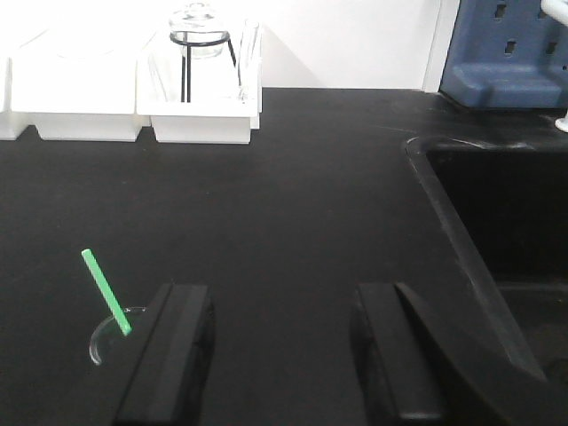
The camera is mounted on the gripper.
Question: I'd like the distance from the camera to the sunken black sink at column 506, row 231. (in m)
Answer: 0.701 m

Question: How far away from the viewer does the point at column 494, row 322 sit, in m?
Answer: 0.377 m

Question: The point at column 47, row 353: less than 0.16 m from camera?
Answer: No

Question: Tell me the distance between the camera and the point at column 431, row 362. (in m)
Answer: 0.085 m

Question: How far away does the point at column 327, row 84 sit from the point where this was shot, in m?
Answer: 0.786 m

